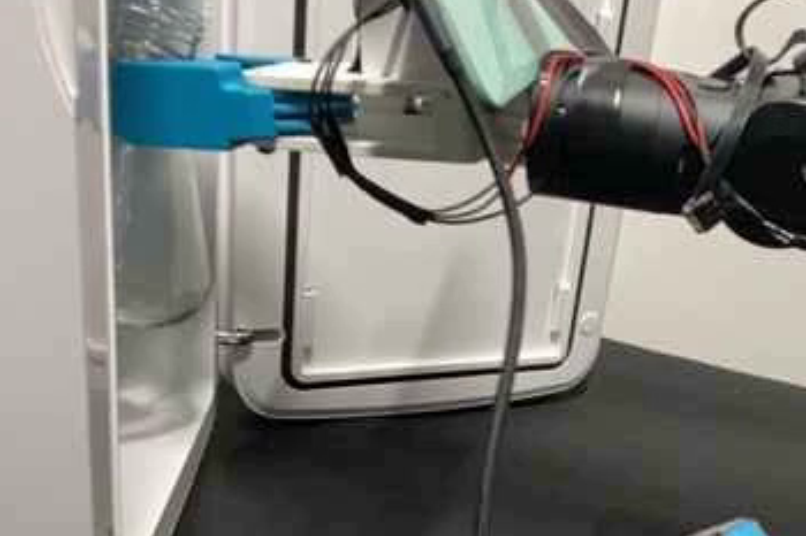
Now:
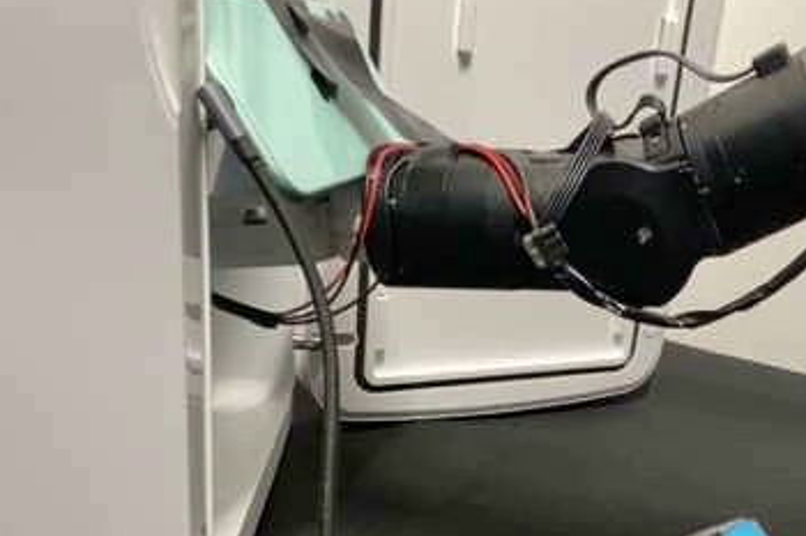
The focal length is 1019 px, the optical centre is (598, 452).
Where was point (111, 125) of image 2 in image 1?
[2, 99]
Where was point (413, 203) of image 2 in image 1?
moved
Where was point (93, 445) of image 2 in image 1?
out of view
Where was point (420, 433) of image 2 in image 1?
[351, 433]
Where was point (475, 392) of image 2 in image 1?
[409, 391]
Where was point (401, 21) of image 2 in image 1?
[329, 8]
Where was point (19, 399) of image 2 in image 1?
out of view
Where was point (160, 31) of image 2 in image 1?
out of view
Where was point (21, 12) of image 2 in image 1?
out of view
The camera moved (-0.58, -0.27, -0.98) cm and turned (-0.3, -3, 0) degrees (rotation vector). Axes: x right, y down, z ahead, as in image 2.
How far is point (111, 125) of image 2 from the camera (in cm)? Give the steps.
In image 1: (2, 99)
Lens distortion: too large to triangulate
Depth by eye ≈ 30.1 cm
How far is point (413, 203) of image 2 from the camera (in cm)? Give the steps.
In image 1: it moved, so can't triangulate
Depth by eye ≈ 42.1 cm
